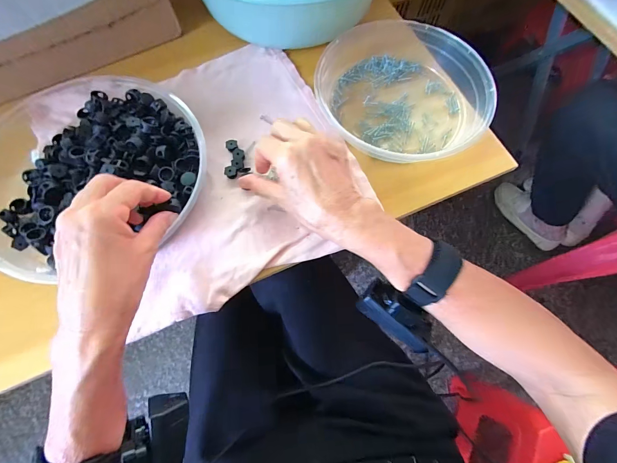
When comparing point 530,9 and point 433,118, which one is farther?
point 530,9

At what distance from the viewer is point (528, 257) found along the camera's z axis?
34.38 inches

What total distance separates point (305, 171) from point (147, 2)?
1.073 feet

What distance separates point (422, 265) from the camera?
242 mm

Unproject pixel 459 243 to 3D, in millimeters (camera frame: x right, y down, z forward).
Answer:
(460, 36, 881)

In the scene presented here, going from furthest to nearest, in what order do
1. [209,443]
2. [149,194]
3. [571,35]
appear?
[571,35]
[209,443]
[149,194]

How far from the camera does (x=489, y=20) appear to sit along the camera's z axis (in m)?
0.818

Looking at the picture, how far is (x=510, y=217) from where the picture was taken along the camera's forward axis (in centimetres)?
89.3

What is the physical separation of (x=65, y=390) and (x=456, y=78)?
1.644 ft

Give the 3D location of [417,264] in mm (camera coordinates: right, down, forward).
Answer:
(91, 28, 242)

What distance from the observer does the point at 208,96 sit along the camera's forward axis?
367 mm

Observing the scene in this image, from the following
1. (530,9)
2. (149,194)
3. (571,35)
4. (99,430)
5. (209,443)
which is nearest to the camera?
(99,430)

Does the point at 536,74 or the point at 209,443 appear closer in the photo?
the point at 209,443

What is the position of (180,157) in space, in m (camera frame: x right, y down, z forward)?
(-0.139, -0.081, 0.316)

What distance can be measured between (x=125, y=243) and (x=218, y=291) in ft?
0.332

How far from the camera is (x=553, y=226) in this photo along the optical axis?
2.586 feet

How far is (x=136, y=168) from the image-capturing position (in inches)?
11.88

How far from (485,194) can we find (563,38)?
16.10 inches

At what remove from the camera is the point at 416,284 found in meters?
0.247

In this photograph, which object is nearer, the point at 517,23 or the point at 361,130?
the point at 361,130

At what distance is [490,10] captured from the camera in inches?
31.83

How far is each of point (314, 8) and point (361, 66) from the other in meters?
0.092

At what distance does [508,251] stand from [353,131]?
76.8 centimetres
